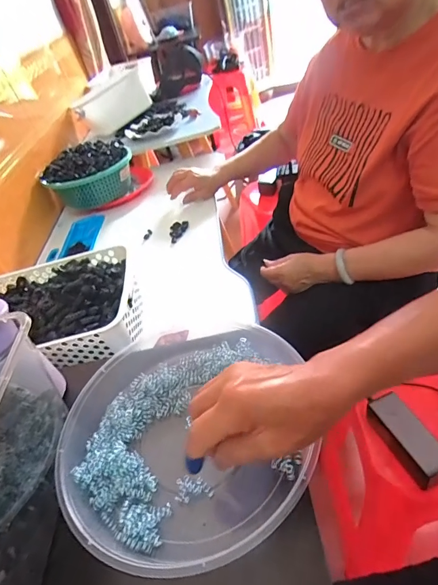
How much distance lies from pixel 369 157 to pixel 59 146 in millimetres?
1078

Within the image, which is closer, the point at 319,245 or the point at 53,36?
the point at 319,245

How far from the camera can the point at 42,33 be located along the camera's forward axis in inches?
62.55

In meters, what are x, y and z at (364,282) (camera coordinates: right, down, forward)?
(0.272, -0.018, 0.701)

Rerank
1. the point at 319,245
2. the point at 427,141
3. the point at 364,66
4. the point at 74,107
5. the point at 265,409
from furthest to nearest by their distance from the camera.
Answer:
the point at 74,107 > the point at 319,245 > the point at 364,66 > the point at 427,141 > the point at 265,409

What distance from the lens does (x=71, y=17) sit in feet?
4.975

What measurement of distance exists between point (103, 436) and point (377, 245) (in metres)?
0.544

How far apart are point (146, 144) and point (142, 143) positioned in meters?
0.022

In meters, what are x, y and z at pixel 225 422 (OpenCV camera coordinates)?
(0.004, 0.088, 0.251)

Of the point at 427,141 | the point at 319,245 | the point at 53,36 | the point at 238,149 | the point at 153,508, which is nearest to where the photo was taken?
the point at 153,508

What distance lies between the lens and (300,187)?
0.802m

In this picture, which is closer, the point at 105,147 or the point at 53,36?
the point at 105,147

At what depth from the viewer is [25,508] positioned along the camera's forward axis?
290 mm

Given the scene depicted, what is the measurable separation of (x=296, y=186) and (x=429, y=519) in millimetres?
648

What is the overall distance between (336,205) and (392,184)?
0.108 m

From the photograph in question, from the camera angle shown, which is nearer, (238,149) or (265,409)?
(265,409)

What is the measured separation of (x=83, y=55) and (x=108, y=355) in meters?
1.620

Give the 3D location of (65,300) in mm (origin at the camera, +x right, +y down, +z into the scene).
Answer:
(-229, 12, 561)

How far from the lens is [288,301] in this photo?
0.755m

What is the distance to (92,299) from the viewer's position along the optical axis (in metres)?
0.567

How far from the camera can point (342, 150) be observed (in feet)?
2.305

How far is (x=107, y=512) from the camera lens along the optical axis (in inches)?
12.47

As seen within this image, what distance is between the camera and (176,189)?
0.935 metres
